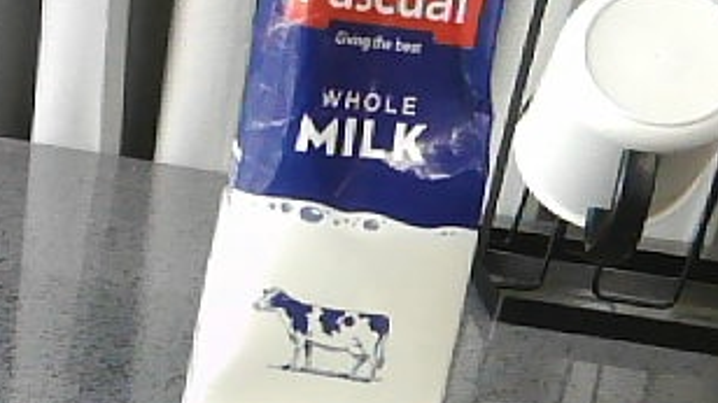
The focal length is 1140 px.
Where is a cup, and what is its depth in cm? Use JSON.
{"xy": [651, 73], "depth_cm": 50.2}
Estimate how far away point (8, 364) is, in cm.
44.5
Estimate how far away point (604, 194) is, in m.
0.534
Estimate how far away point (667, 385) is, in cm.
52.9
